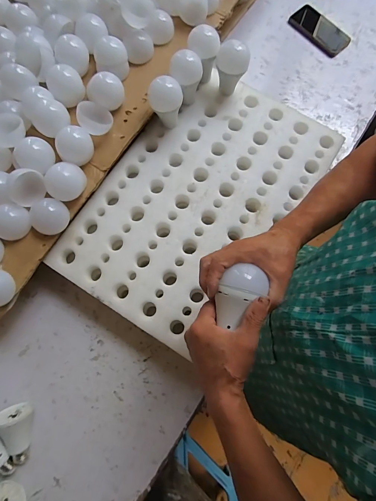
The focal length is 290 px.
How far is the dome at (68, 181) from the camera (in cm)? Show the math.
Edge pixels: (44, 181), (87, 181)
Physical size ≈ 7.7 cm
Size in pixels = 87 - 44 = 43 px
Distance = focal length × physical size / size in pixels = 290 × 7.7 / 43 = 51.9 cm
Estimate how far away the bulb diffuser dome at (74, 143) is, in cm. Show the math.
Edge pixels: (76, 125), (76, 165)
Physical size ≈ 7.5 cm
Size in pixels = 165 - 125 = 40 px
Distance = focal length × physical size / size in pixels = 290 × 7.5 / 40 = 54.4 cm
